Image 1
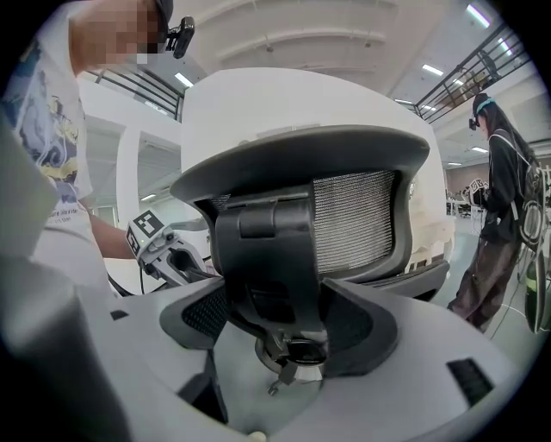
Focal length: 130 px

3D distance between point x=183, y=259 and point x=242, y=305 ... 9.9 inches
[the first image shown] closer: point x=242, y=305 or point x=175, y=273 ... Point x=242, y=305
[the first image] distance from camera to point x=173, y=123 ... 60.8 inches
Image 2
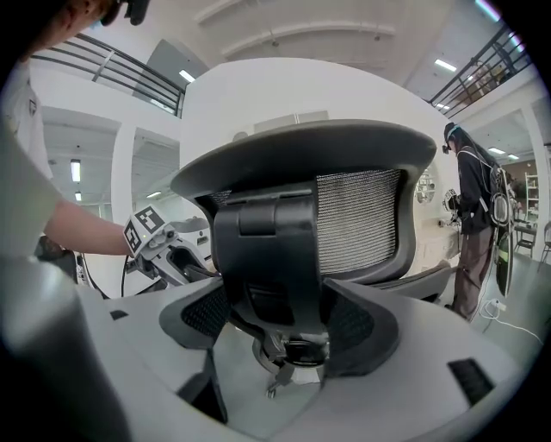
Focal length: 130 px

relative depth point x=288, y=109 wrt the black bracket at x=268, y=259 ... 37.9 inches
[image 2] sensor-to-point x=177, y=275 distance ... 8.3 inches
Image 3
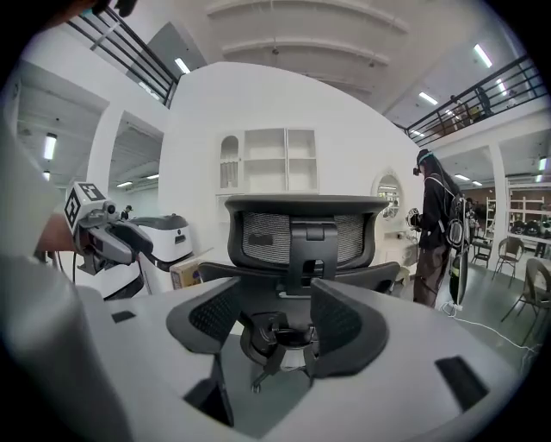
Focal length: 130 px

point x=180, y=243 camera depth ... 42.7 inches
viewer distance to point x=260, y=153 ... 53.8 inches
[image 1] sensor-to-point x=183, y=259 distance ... 10.2 inches
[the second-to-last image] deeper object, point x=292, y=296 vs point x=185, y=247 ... Point x=185, y=247
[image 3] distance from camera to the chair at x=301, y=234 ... 5.9 inches
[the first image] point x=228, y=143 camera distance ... 60.1 inches
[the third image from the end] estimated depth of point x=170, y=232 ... 9.6 inches
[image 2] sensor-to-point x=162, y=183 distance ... 146.5 inches
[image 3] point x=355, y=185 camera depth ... 51.8 inches
